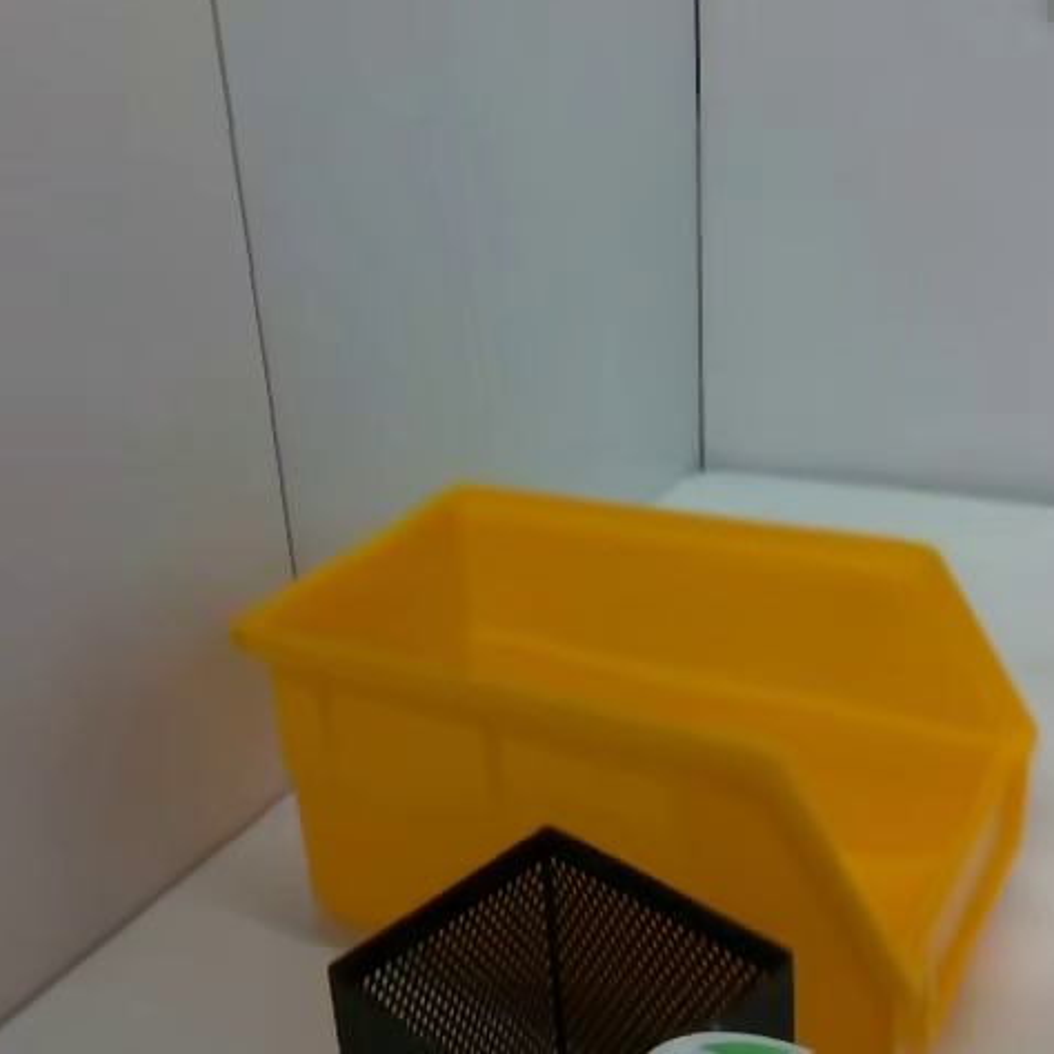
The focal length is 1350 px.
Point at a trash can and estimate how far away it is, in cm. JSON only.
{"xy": [652, 746], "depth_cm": 36.2}
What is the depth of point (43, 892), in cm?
46.6
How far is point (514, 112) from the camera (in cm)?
64.2
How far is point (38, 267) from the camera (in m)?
0.427
